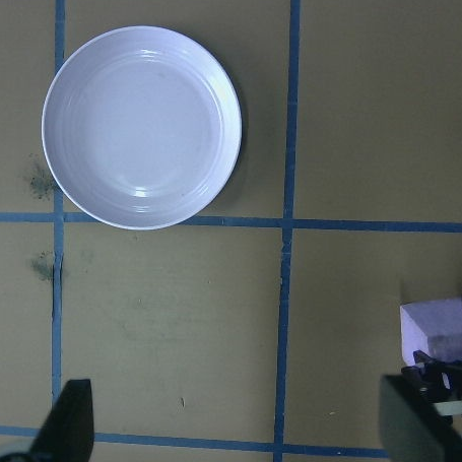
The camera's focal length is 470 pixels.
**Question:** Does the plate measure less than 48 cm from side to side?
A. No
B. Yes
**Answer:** B. Yes

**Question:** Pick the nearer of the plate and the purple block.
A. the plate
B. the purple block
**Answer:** B. the purple block

